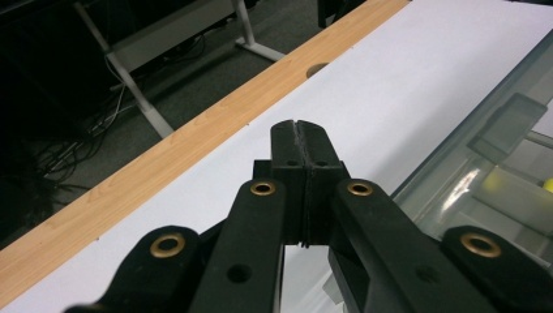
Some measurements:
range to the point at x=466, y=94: 12.2in
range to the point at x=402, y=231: 2.4in
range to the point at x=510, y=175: 7.7in
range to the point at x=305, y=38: 71.7in
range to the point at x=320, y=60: 17.5in
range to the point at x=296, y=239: 3.6in
